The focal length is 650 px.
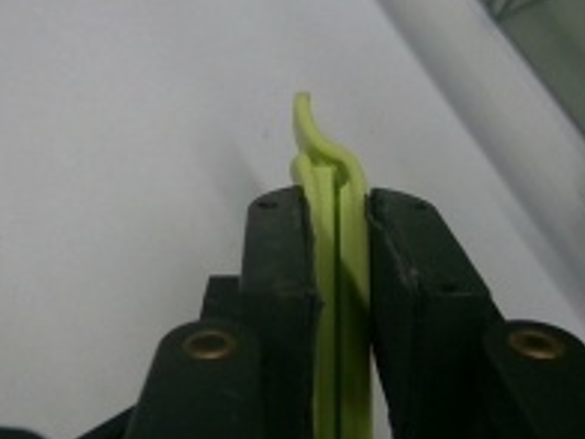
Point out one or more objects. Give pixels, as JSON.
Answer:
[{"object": "thin yellow-green clip", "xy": [329, 297]}]

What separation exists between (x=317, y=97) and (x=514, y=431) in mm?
94

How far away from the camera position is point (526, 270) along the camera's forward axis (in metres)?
0.133

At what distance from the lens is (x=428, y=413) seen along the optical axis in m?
0.076

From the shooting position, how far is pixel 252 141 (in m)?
0.138

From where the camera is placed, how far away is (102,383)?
12.2 cm

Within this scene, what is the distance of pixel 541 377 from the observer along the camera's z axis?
64 millimetres

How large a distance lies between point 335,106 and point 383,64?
0.050 feet

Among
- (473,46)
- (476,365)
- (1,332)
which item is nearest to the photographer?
(476,365)

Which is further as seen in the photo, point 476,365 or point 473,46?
point 473,46

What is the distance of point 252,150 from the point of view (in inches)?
5.41

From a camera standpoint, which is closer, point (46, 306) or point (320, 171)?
point (320, 171)

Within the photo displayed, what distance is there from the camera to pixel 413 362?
7.4 centimetres

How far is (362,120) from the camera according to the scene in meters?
0.141

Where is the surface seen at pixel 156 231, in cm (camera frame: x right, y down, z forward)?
(-2.7, 0.2, 13.1)

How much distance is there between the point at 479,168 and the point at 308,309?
79mm

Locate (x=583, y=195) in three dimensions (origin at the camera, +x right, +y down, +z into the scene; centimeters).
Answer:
(6.2, -0.5, 13.8)

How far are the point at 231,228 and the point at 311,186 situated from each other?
1.81 inches
